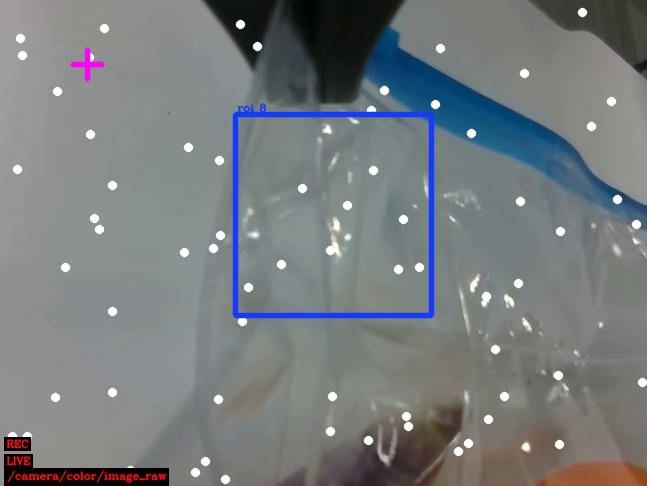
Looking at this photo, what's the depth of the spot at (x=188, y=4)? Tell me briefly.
That's 25.2cm.
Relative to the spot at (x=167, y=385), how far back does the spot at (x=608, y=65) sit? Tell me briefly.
By about 29.8cm.
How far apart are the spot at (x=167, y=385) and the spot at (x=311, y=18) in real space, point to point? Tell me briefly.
Straight line: 13.4cm.
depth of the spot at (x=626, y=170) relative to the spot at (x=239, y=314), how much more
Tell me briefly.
Depth difference is 23.8cm.
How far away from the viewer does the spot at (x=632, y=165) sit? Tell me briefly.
Close to 47.7cm.
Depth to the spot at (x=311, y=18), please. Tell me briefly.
Its depth is about 9.8cm.
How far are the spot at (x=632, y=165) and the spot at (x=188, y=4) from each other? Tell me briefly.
Close to 33.6cm.
